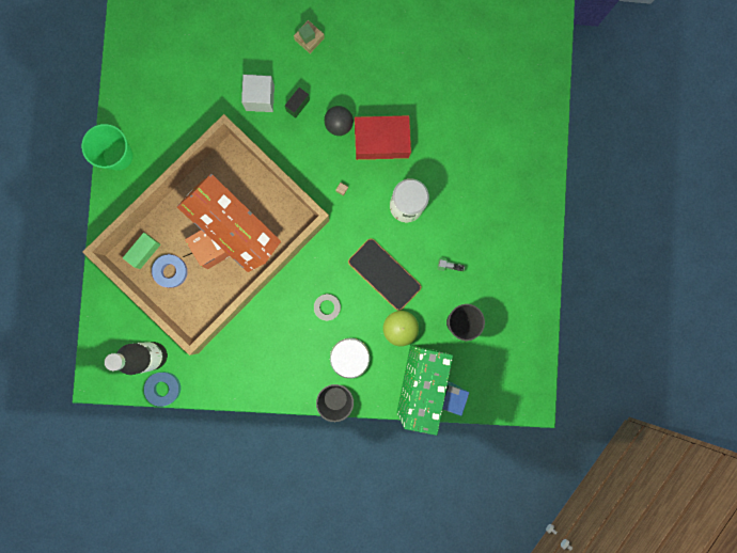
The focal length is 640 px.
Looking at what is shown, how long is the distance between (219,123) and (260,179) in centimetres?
14.4

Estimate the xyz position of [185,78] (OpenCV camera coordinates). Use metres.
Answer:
(-0.398, -0.432, 1.429)

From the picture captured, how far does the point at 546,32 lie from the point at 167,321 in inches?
41.25

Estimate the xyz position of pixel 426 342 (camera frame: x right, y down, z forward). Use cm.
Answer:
(12.8, 14.3, 140.1)

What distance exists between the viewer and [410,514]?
2.009 m

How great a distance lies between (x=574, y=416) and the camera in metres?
2.044

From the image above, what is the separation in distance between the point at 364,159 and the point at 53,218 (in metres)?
1.157

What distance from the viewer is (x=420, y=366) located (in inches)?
46.38

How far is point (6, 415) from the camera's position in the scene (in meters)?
2.000

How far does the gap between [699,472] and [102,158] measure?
155.1cm

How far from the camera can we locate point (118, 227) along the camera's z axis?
1.333m

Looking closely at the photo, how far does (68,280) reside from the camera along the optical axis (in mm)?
2035

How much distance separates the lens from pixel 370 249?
140.4 cm

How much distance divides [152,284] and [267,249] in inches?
11.43

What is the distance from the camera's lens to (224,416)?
2.016 meters

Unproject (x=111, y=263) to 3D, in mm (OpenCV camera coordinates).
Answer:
(-541, -28, 1380)

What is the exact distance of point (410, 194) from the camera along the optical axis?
4.305ft

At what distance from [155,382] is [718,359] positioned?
1744 millimetres
